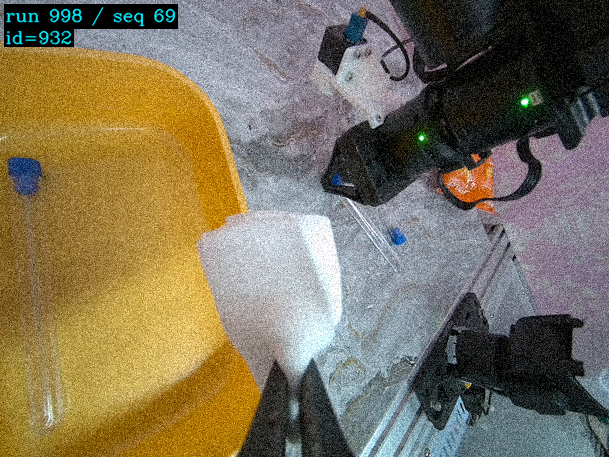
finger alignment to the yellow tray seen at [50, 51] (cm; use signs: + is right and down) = (-13.5, -10.4)
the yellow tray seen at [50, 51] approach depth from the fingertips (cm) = 10.5
